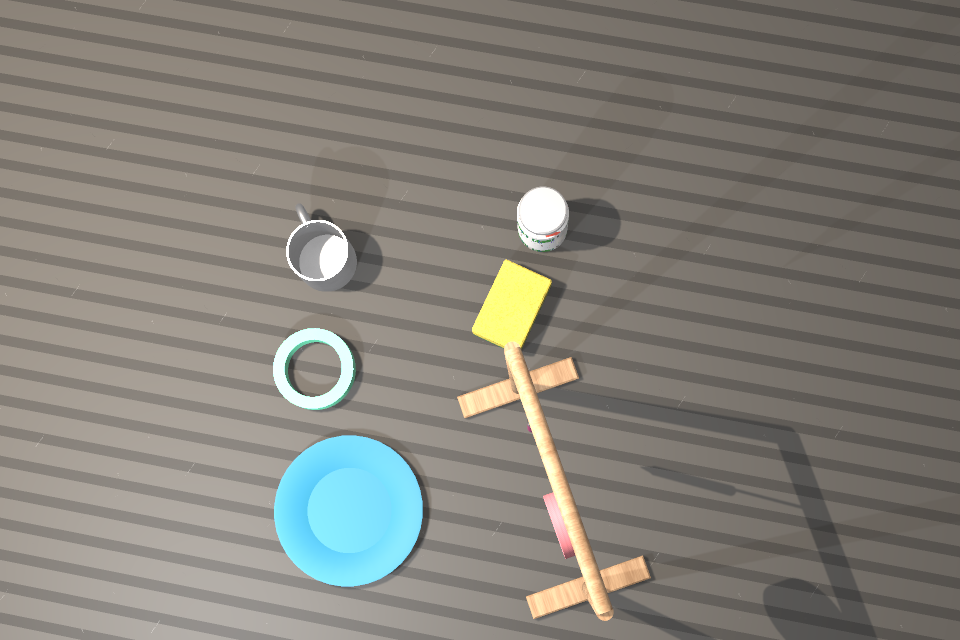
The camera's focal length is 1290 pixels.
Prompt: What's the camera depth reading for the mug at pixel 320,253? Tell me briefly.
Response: About 5.7ft from the camera.

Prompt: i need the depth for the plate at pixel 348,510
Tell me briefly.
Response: 5.6ft.

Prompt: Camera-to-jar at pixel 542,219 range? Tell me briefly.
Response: The depth is 5.4ft.

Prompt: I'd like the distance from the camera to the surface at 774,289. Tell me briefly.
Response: Close to 5.6ft.

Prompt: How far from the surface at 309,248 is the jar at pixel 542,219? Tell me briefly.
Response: Around 1.1ft.

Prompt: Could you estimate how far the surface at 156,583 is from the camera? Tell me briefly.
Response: Close to 5.6ft.

